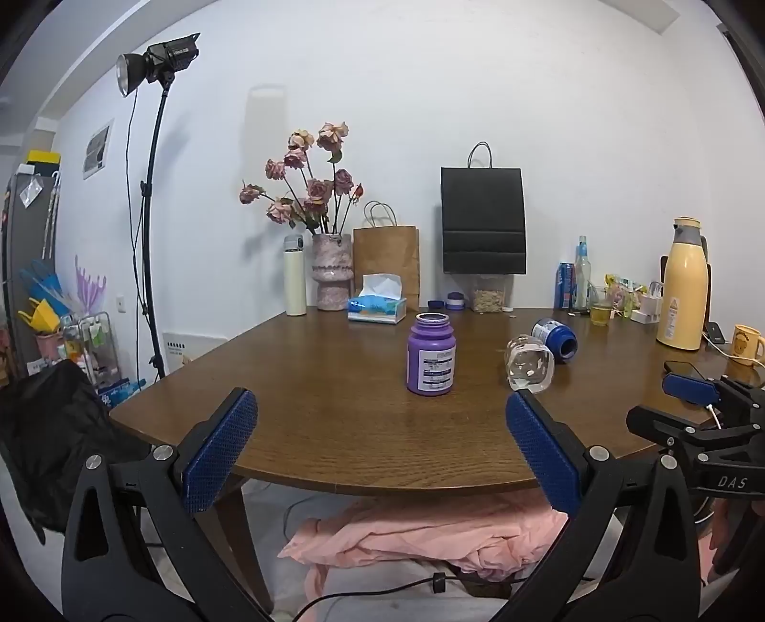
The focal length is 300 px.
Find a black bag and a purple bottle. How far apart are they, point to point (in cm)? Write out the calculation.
Black bag: at (482, 202), depth ≈ 78.8 cm
Purple bottle: at (431, 346), depth ≈ 35.0 cm
Difference across the image ≈ 42.1 cm
Depth difference = 78.8 − 35.0 = 43.8 cm
Straight-line distance = √(difference across the image² + depth difference²) = √(42.1² + 43.8²) = 60.8 cm
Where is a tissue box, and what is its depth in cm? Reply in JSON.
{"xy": [381, 309], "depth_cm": 74.1}
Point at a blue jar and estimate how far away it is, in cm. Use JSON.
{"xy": [556, 335], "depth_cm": 43.7}
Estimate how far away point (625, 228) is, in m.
0.839
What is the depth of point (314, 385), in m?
0.396
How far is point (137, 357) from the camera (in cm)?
118.1
